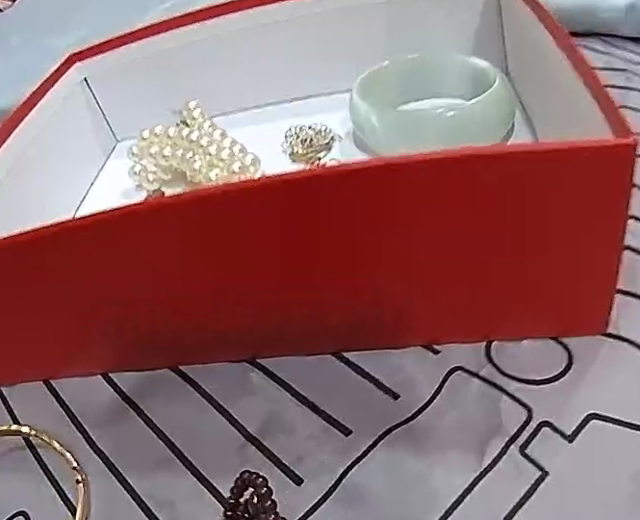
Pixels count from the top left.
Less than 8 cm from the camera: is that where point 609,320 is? no
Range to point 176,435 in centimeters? 17.2 cm, roughly.
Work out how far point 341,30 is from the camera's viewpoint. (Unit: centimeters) Depth: 29.1 cm.
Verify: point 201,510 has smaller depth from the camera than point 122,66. yes
